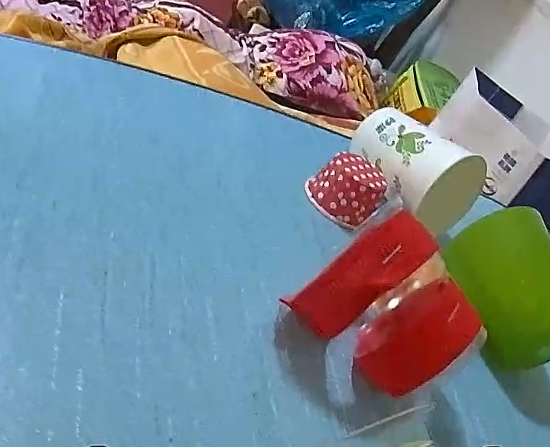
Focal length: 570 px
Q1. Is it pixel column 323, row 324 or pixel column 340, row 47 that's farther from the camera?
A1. Pixel column 340, row 47

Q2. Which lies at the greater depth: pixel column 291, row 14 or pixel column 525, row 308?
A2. Pixel column 291, row 14

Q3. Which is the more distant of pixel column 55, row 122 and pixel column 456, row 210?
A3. Pixel column 456, row 210

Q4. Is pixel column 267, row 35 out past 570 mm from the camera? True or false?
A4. True

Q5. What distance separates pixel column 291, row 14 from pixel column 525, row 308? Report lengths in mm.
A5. Approximately 1338 mm

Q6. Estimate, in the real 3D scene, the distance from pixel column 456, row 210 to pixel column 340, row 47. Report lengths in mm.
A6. Approximately 943 mm

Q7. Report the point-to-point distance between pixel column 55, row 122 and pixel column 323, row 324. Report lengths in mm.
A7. Approximately 184 mm

